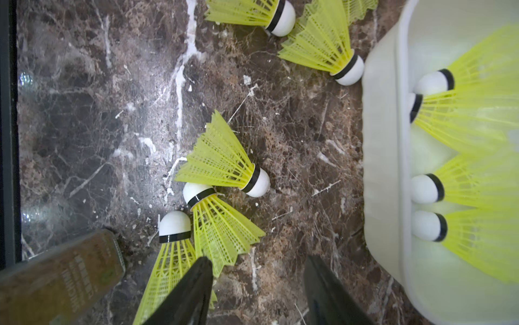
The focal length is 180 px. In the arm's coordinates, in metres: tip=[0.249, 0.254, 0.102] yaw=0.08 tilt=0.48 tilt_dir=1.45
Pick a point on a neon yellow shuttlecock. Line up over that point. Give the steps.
Neon yellow shuttlecock: pixel (226, 233)
Spot straight below the gripper: (252, 227)
Gap right in the picture ~ -0.021 m
Gap up in the picture ~ -0.001 m
Picture right, in the arm's axes = (cos(yaw), sin(yaw)) = (cos(0.08), sin(0.08)) = (0.997, 0.080)
Picture up, in the arm's axes = (-sin(yaw), cos(yaw)) = (-0.080, 0.997)
Move = gap right * picture right + gap up * picture up = -0.021 * (0.997, 0.080) + (-0.001) * (-0.080, 0.997) = (-0.021, -0.003) m
Target = tip + move = (0.249, 0.254) + (-0.021, -0.003) = (0.228, 0.251) m
Length of the move = sqrt((-0.021)**2 + (-0.003)**2) = 0.021 m
Lined up already (within 0.02 m)? 0.021 >= 0.02, so no
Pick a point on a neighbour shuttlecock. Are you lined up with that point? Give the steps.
Neighbour shuttlecock: pixel (458, 229)
Spot straight below the gripper: (252, 227)
Gap right in the picture ~ 0.192 m
Gap up in the picture ~ -0.007 m
Picture right, in the arm's axes = (cos(yaw), sin(yaw)) = (cos(0.08), sin(0.08)) = (0.997, 0.080)
Picture up, in the arm's axes = (-sin(yaw), cos(yaw)) = (-0.080, 0.997)
Move = gap right * picture right + gap up * picture up = 0.192 * (0.997, 0.080) + (-0.007) * (-0.080, 0.997) = (0.192, 0.008) m
Target = tip + move = (0.249, 0.254) + (0.192, 0.008) = (0.441, 0.262) m
Length of the move = sqrt(0.192**2 + 0.008**2) = 0.192 m
Lined up (within 0.02 m)? 0.192 >= 0.02, so no
